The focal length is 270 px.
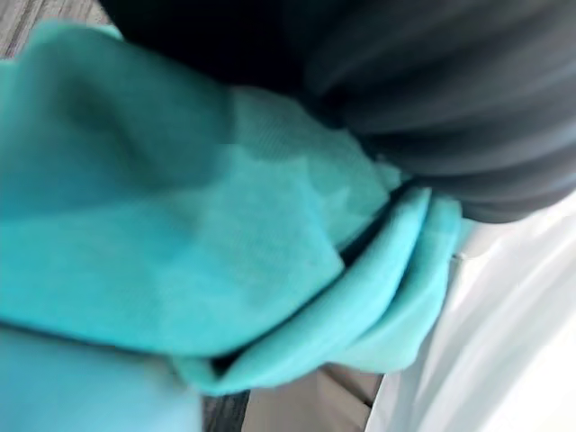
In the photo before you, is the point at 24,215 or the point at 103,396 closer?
the point at 24,215

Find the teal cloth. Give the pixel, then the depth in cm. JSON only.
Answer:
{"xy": [180, 243], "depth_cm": 6.2}

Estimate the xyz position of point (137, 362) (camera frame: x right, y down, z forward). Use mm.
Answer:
(-42, 36, 72)

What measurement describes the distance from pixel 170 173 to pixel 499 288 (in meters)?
0.217

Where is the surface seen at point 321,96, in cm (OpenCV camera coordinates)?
(0.7, -3.2, 6.8)

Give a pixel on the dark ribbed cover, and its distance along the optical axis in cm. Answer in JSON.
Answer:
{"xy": [432, 80], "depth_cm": 5.5}

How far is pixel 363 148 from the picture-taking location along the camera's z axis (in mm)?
75

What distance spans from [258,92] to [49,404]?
95 mm

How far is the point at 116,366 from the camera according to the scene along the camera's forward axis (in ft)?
0.230

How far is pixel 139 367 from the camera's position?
0.073 m

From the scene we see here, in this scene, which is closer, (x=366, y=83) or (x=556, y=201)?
(x=366, y=83)

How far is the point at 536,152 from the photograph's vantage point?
66 mm

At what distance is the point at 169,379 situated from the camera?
80mm

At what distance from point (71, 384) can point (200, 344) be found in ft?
0.121

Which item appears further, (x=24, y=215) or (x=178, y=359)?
(x=178, y=359)

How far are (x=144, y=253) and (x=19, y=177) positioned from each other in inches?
1.08

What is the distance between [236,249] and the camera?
0.066 m

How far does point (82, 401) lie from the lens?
0.239 ft

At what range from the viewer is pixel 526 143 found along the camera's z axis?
63 mm
